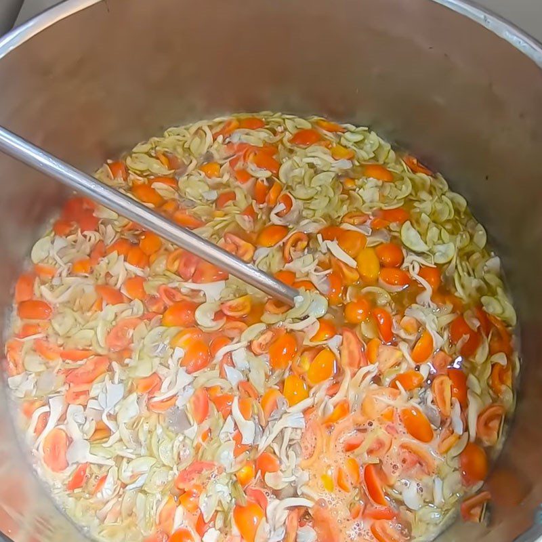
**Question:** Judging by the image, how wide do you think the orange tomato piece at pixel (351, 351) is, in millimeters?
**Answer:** 19 mm

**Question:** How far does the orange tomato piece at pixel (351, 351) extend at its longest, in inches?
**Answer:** 1.5 in

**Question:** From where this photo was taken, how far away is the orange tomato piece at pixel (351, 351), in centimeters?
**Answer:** 80.7 cm

